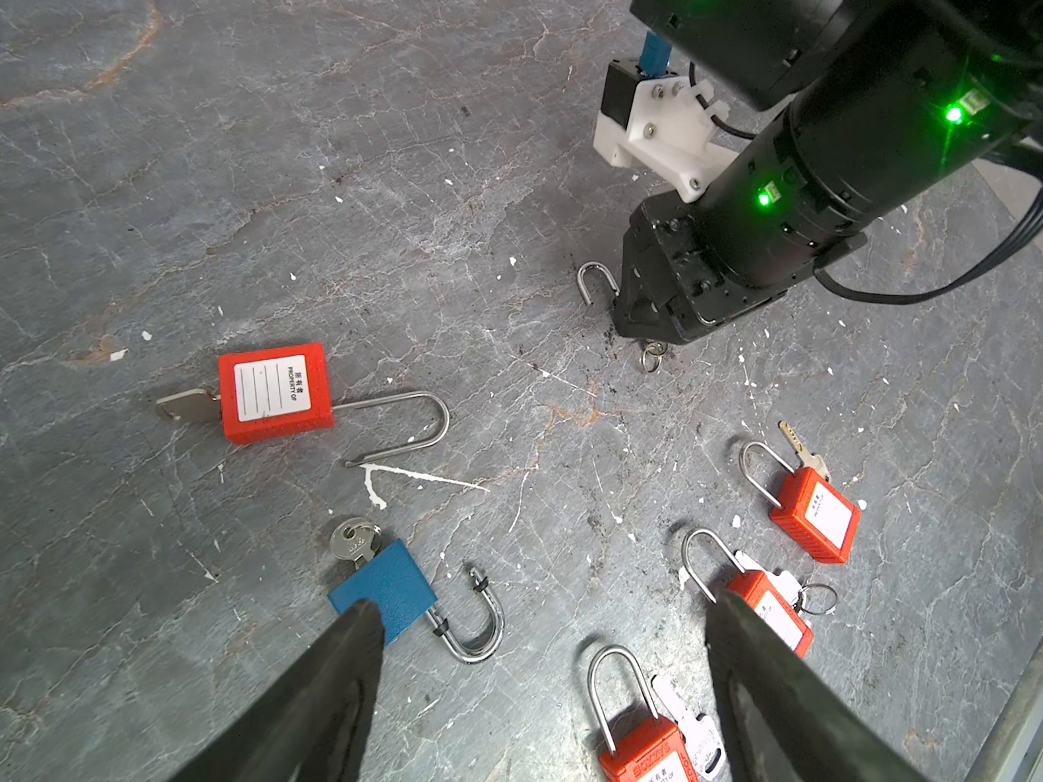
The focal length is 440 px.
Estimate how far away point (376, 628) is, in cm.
9.2
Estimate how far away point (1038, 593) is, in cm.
34.6
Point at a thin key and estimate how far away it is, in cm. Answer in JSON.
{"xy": [809, 457], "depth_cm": 32.2}
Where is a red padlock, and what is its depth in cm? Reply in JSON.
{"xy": [647, 762], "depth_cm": 21.0}
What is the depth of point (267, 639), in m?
0.200
